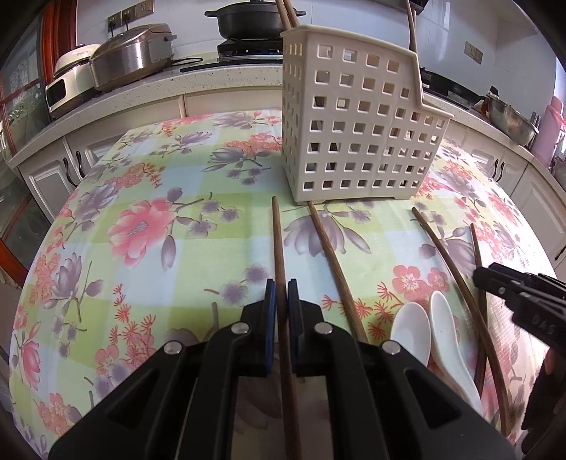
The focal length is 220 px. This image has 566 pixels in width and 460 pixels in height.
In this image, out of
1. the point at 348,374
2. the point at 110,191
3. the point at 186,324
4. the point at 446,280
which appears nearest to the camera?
the point at 348,374

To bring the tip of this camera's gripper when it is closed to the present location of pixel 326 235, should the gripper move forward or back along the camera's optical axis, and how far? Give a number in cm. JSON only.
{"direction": "forward", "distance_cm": 3.8}

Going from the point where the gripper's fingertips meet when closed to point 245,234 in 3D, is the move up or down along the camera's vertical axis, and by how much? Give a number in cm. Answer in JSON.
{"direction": "up", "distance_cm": 3.3}

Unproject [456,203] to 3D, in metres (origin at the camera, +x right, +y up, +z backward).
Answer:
(0.232, 0.038, -0.220)

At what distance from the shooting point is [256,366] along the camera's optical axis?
64 mm

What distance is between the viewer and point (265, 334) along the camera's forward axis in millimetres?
77

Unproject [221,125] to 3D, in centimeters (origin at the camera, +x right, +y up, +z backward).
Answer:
(-10.4, 18.5, -33.3)

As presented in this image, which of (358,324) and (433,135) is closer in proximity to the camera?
(358,324)

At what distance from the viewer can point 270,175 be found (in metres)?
0.228

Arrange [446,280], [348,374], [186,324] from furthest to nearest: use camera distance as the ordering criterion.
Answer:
[446,280]
[186,324]
[348,374]

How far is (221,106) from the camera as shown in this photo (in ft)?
1.216

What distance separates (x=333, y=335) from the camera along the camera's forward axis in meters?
0.073

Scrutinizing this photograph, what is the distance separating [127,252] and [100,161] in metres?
0.265

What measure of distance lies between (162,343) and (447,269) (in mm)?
232

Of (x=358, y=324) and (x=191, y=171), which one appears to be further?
(x=191, y=171)

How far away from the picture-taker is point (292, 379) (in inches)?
3.86

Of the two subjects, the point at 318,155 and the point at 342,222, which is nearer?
the point at 318,155

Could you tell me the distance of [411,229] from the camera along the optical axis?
18.4cm

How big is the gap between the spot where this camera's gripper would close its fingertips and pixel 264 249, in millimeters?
43

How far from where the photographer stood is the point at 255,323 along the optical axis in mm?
84

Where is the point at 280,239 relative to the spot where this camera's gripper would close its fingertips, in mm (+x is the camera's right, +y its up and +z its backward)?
(-1, 30, -27)

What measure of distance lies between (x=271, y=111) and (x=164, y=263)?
14.00 inches

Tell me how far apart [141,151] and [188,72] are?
0.202 metres

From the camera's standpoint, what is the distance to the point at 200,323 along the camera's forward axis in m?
0.123

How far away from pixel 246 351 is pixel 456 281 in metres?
0.182

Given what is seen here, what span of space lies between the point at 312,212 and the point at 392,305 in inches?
3.97

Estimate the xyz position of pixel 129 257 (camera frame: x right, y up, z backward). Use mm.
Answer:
(-130, -21, -152)
